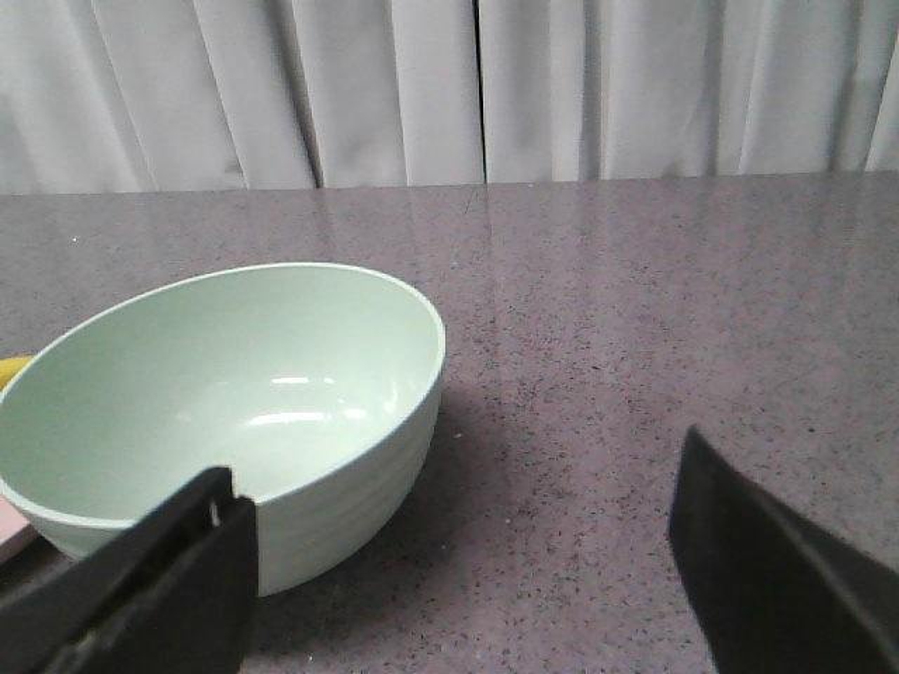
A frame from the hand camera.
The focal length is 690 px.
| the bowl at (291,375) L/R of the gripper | left |
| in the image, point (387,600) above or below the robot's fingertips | below |
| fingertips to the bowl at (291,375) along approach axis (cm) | 27.7 |
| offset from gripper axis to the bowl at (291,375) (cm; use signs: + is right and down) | [-9.7, 10.5] |
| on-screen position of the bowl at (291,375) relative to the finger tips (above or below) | above |
